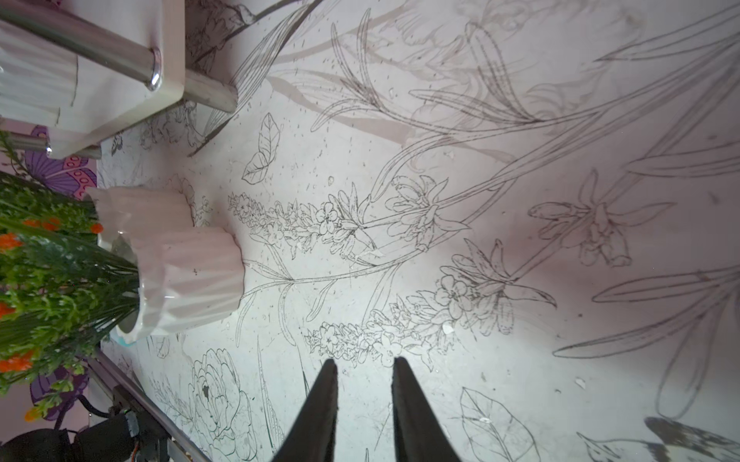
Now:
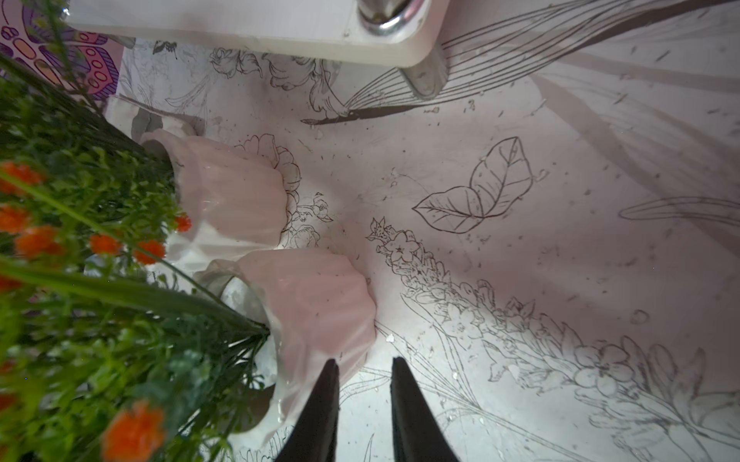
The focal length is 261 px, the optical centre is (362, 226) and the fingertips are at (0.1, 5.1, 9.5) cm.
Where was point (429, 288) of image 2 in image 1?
[258, 221]
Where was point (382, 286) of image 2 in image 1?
[241, 235]
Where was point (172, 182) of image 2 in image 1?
[94, 211]
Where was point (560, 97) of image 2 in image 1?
[277, 82]
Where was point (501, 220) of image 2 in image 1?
[274, 162]
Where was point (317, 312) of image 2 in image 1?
[169, 247]
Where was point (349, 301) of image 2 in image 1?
[207, 244]
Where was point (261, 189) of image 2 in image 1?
[163, 205]
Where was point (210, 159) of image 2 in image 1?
[121, 194]
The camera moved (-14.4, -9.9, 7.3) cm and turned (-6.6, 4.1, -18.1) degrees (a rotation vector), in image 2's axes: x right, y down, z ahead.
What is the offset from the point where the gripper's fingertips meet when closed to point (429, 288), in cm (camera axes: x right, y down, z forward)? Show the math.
Same point in image 1: (258, 221)
Lens distortion: small
With the camera's turn undone = (258, 221) rotated by (6.6, -4.1, 18.1) degrees = (246, 154)
Parallax in x = 246 - 429 = -183 px
Pixels from centre = 246 - 362 = -116 px
Depth = (focal length * move right - pixels from centre * move ahead) / parallax = (261 * (-14.4) - (-116) * 7.3) / (-183) = (-3758.4 - (-846.8)) / (-183) = -2911.6 / (-183) = 15.9 cm
Right of the camera ≈ 4.1 cm
Down from the camera ≈ 3.5 cm
From the fingertips = (right, down, depth) - fingertips = (4.1, 3.5, 15.9) - (0.1, 5.1, 9.5) = (4.0, -1.6, 6.4) cm
Between the fingers? no
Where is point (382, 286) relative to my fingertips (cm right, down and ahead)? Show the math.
Same point in image 1: (241, 235)
Lens distortion: small
With the camera's turn undone = (241, 235) rotated by (6.6, -4.1, 18.1) degrees = (224, 162)
Parallax in x = 224 - 382 = -158 px
Pixels from centre = 224 - 362 = -138 px
Depth = (focal length * move right - pixels from centre * move ahead) / parallax = (261 * (-14.4) - (-138) * 7.3) / (-158) = (-3758.4 - (-1007.4)) / (-158) = -2751 / (-158) = 17.4 cm
Right of the camera ≈ 1.3 cm
Down from the camera ≈ 3.7 cm
From the fingertips = (right, down, depth) - fingertips = (1.3, 3.7, 17.4) - (0.1, 5.1, 9.5) = (1.2, -1.4, 7.9) cm
Between the fingers? no
